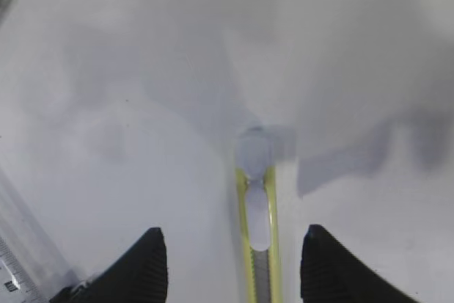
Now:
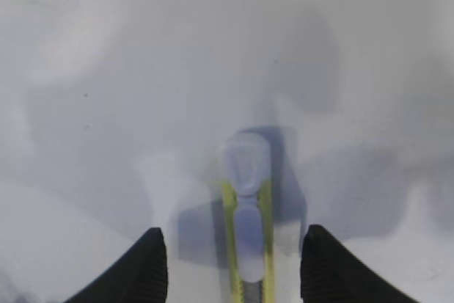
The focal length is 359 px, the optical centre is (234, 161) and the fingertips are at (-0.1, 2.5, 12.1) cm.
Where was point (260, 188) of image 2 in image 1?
[266, 173]
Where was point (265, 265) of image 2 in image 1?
[270, 237]
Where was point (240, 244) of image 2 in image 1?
[251, 219]
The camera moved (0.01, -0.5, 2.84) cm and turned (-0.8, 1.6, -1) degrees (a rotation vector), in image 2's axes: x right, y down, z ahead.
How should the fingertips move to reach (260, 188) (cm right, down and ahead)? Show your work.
Same point in image 1: (266, 173)
Lens distortion: small
Without the rotation = (266, 173) rotated by (0.8, -1.6, 1) degrees = (256, 168)
Shift in y = 168 − 188 = -20 px
Pixels from centre = 168 − 161 = 7 px
Depth = (focal length × move down − pixels from centre × move ahead) / shift = (359 × (-0.5) − 7 × 2.84) / (-20) = (-179.5 − 19.88) / (-20) = -199.38 / (-20) = 10.0 cm
Right of the camera = (x − centre x) × depth / focal length = (260 − 234) × 10.0 / 359 = 0.7 cm
Down from the camera = (y − centre y) × depth / focal length = (188 − 161) × 10.0 / 359 = 0.8 cm
From the fingertips = (right, down, depth) − fingertips = (0.7, 0.8, 10.0) − (-0.1, 2.5, 12.1) = (0.8, -1.7, -2.1) cm
If I closed now, would that point be between the fingertips? no
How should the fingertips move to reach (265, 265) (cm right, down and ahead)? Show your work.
Same point in image 1: (270, 237)
Lens distortion: small
Without the rotation = (270, 237) rotated by (0.8, -1.6, 1) degrees = (259, 232)
Shift in y = 232 − 265 = -33 px
Pixels from centre = 232 − 161 = 71 px
Depth = (focal length × move down − pixels from centre × move ahead) / shift = (359 × (-0.5) − 71 × 2.84) / (-33) = (-179.5 − 201.64) / (-33) = -381.14 / (-33) = 11.5 cm
Right of the camera = (x − centre x) × depth / focal length = (265 − 234) × 11.5 / 359 = 1.0 cm
Down from the camera = (y − centre y) × depth / focal length = (265 − 161) × 11.5 / 359 = 3.3 cm
From the fingertips = (right, down, depth) − fingertips = (1.0, 3.3, 11.5) − (-0.1, 2.5, 12.1) = (1.1, 0.8, -0.6) cm
If I closed now, would that point be between the fingertips? yes
